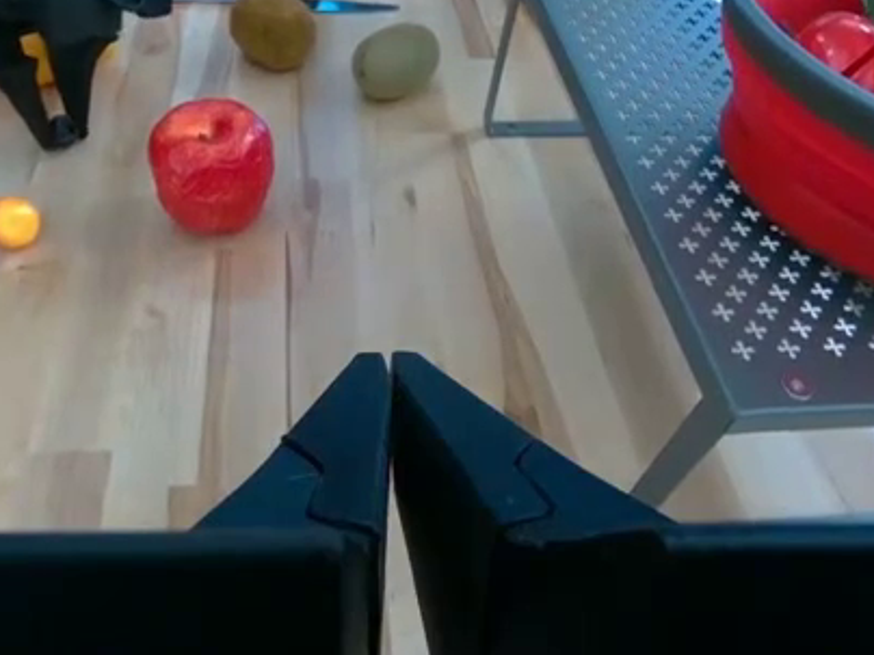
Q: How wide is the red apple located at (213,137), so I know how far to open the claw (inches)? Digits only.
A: 2.8
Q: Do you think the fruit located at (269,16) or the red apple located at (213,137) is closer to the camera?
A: red apple
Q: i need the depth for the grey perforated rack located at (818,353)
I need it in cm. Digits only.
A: 23.1
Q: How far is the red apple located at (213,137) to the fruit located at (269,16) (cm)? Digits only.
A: 17.6
